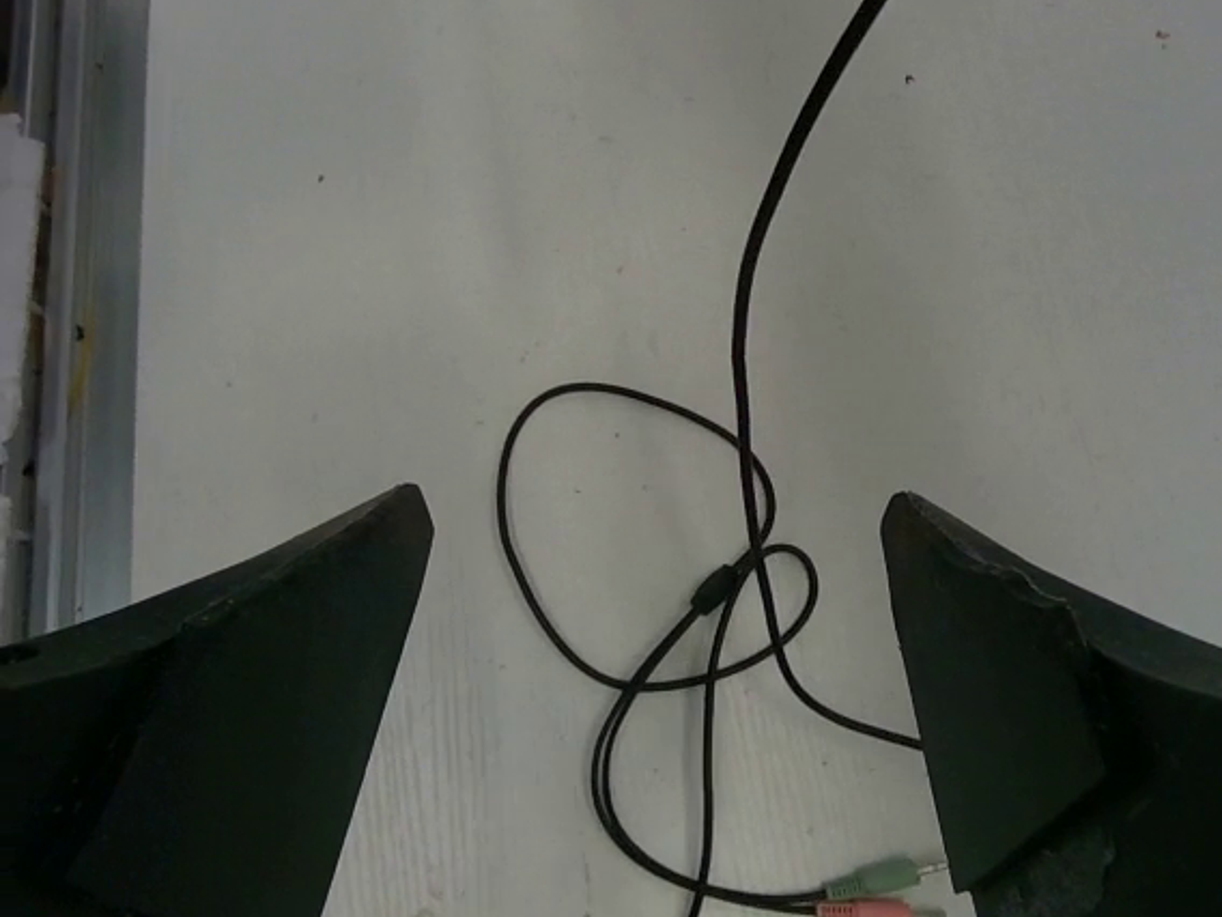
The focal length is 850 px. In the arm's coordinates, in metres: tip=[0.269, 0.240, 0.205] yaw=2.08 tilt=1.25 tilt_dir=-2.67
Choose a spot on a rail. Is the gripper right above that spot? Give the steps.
Rail: pixel (108, 214)
Where the gripper would land: (624, 631)
Error right in the image ≈ -0.231 m
Error up in the image ≈ 0.173 m
Image right, in the arm's axes = (cos(yaw), sin(yaw)) = (cos(2.08), sin(2.08)) = (-0.487, 0.873)
Image up, in the arm's axes = (-sin(yaw), cos(yaw)) = (-0.873, -0.487)
Move = error right · image right + error up · image up = -0.231 · (-0.487, 0.873) + 0.173 · (-0.873, -0.487) = (-0.039, -0.286) m
New position = tip + move = (0.269, 0.240) + (-0.039, -0.286) = (0.230, -0.046) m
Length of the move = √((-0.039)² + (-0.286)²) = 0.289 m
Lined up (within 0.02 m)? 0.289 ≥ 0.02, so no
